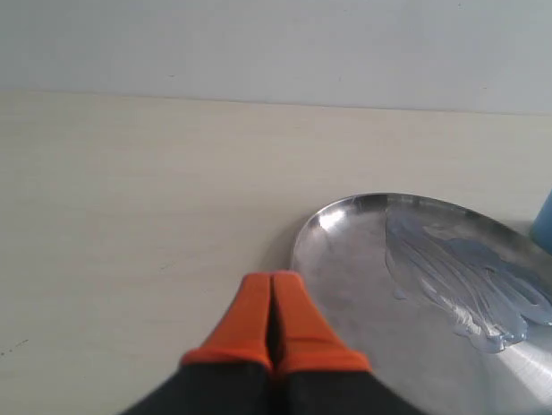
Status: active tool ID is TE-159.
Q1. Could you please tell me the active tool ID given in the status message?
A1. The active tool ID is TE-159.

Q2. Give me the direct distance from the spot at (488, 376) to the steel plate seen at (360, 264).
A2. The direct distance between the spot at (488, 376) and the steel plate seen at (360, 264) works out to 12.4cm.

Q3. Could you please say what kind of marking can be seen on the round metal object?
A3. Streaky bluish-grey smears

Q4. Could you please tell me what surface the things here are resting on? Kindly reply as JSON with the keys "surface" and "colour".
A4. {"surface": "table", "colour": "pale beige"}

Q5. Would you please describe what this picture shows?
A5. An orange-tipped gripper is in front of a round, shiny metal plate smeared with a bluish-grey substance on a pale table, with part of a blue object at the right edge.

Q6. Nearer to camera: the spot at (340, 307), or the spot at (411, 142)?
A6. Looking at the spot at (340, 307) and the spot at (411, 142), what sits nearer the lens is the spot at (340, 307).

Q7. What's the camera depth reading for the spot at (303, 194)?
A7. The spot at (303, 194) is at a depth of 47.8cm.

